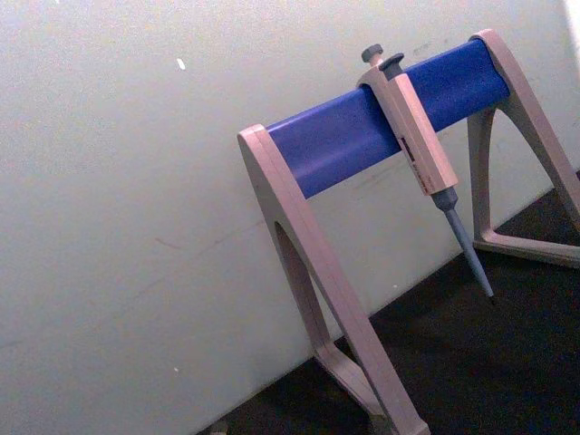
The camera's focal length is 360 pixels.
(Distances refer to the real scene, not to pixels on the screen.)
Straight-line distance, the point at (x=559, y=81) to the point at (x=38, y=104): 63.8 cm.
From the viewpoint of this photo, the point at (x=130, y=91) is 32.9 cm away.
From the look of it, the point at (x=38, y=104) is 30.7 cm from the camera.
The point at (x=183, y=372) is at a depth of 38.5 cm.
Between the point at (x=281, y=58) and the point at (x=559, y=81), the one lying at greater depth is the point at (x=559, y=81).
Depth-wise, of the point at (x=516, y=145) and the point at (x=399, y=337), the nearer is the point at (x=399, y=337).
